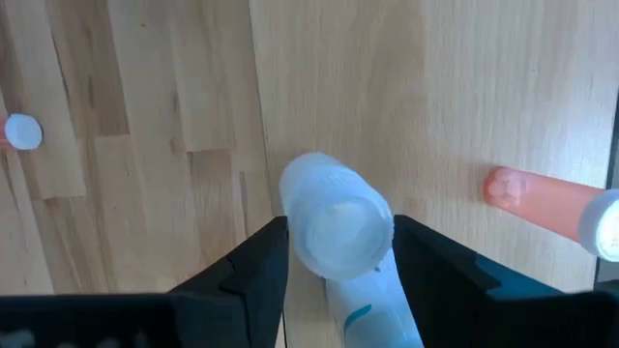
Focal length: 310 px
Question: Answer false or true: in the wrist camera view, the gripper is to the right of the orange-pink bottle @ (542,204).
Answer: false

Question: Which side of the white bottle @ (338,230) would I tap, left or right as seen in the image, to move it closer to the orange-pink bottle @ (542,204)?
Answer: left

